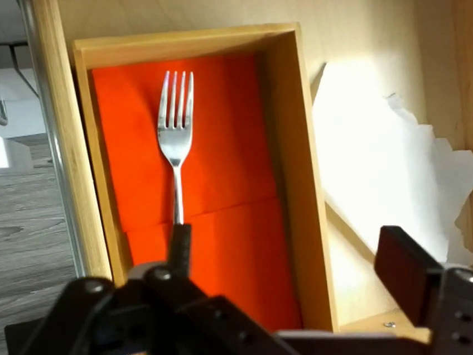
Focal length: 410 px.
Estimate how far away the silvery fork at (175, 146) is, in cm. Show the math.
Physical size ≈ 2.3 cm
Opposite edges: (159, 146), (189, 147)
Size in the image = √((189 - 159)² + (147 - 146)²) = 30 px
Depth = focal length × physical size / size in the image = 410 × 2.3 / 30 = 31.4 cm
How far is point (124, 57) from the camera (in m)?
0.28
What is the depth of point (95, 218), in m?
0.25
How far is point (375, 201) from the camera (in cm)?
37.2
